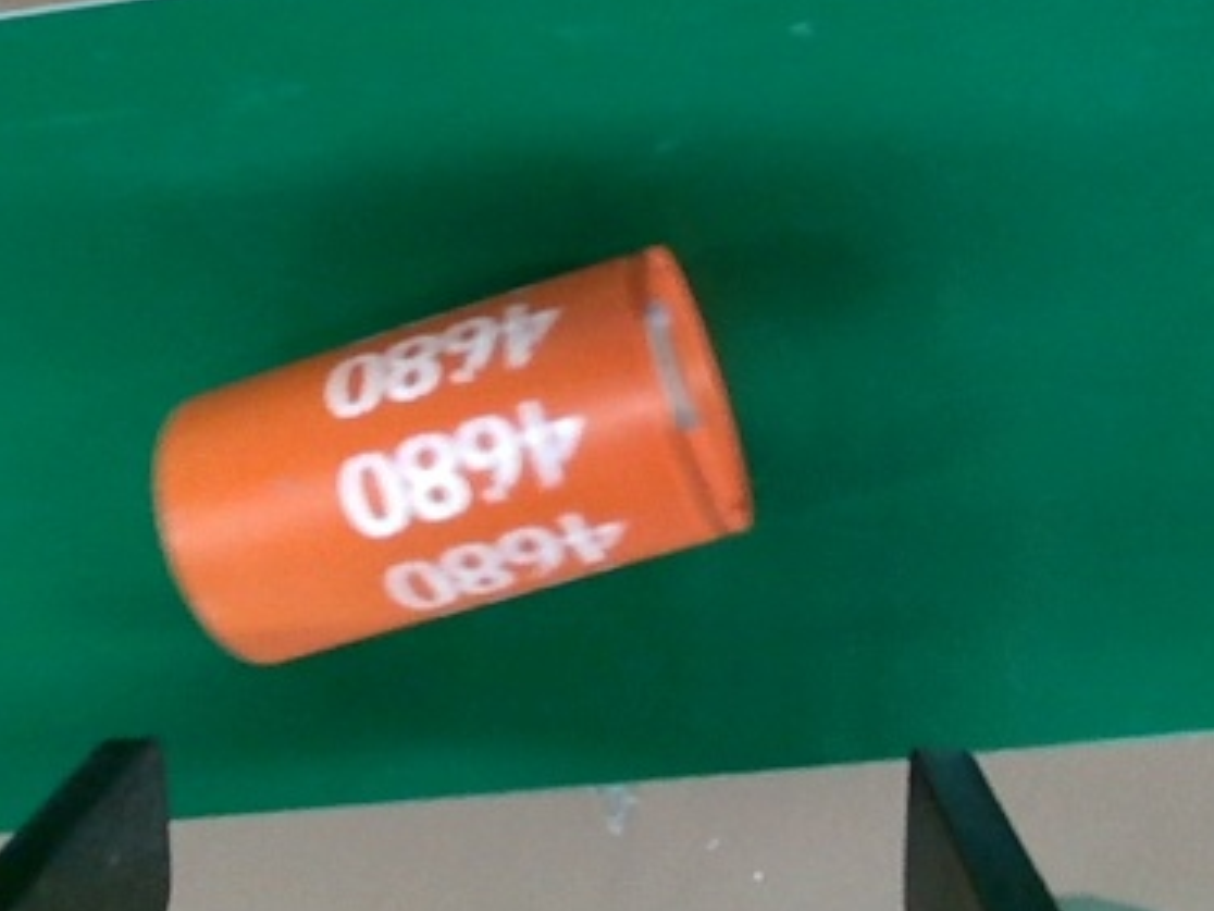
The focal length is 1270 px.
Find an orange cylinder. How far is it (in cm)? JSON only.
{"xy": [533, 439], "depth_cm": 17.1}
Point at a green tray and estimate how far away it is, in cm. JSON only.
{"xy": [1169, 236], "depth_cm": 20.3}
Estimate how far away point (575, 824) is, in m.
0.319
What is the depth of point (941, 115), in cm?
19.9
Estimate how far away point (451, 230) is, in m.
0.208
